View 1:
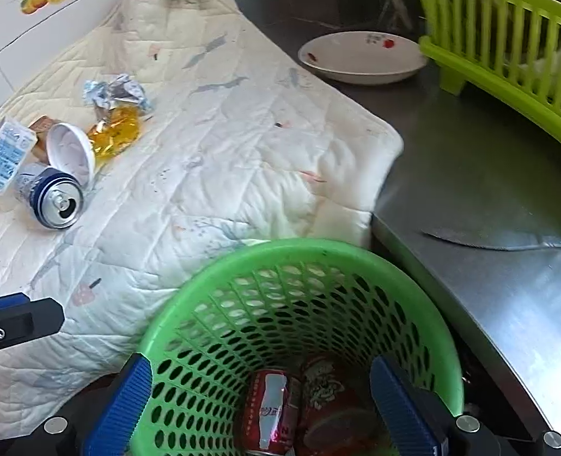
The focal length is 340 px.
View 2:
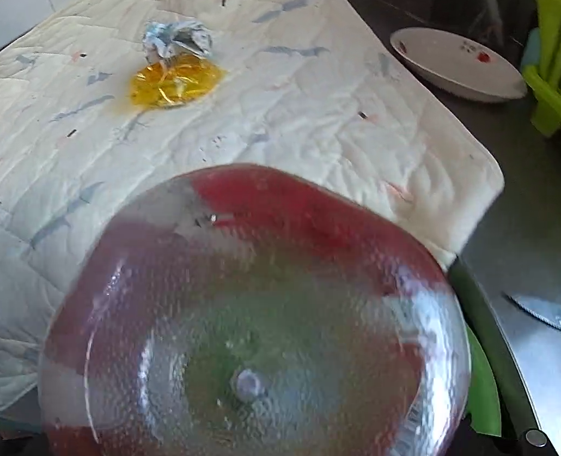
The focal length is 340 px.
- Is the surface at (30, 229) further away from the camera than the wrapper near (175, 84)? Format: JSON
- {"result": false}
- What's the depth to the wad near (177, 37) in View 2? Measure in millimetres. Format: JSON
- {"result_mm": 326}
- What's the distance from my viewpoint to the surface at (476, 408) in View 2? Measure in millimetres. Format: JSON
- {"result_mm": 185}
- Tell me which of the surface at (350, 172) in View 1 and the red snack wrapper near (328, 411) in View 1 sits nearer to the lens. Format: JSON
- {"result": "surface at (350, 172) in View 1"}
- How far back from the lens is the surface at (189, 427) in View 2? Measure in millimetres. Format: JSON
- {"result_mm": 60}
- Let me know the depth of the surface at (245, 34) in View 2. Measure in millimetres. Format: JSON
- {"result_mm": 421}
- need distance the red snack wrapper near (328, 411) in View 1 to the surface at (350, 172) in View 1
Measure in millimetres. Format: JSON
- {"result_mm": 269}
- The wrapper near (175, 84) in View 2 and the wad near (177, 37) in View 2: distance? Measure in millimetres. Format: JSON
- {"result_mm": 73}
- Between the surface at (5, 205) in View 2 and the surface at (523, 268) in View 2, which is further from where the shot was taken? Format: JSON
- {"result": "surface at (5, 205) in View 2"}
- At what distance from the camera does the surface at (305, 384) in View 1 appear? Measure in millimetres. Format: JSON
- {"result_mm": 388}
